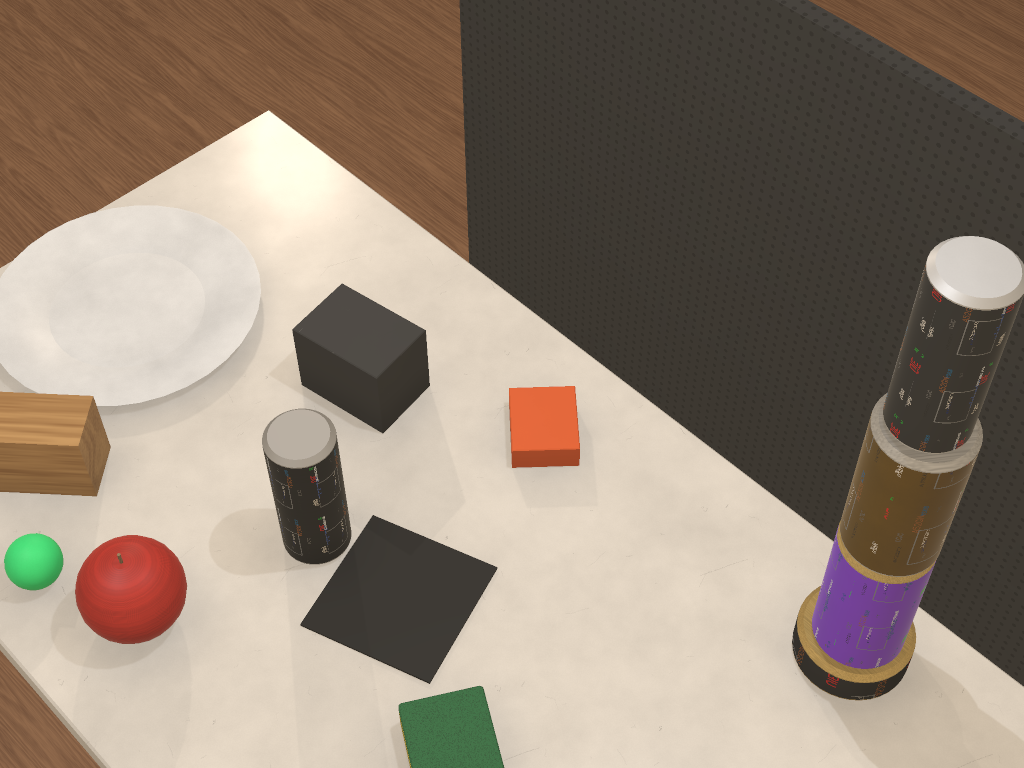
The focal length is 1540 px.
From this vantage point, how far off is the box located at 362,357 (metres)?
1.22 m
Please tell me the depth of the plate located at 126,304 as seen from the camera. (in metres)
1.35 m
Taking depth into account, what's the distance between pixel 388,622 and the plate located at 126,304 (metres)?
0.40 m
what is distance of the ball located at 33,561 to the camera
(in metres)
1.14 m
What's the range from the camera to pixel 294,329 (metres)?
1.24 m
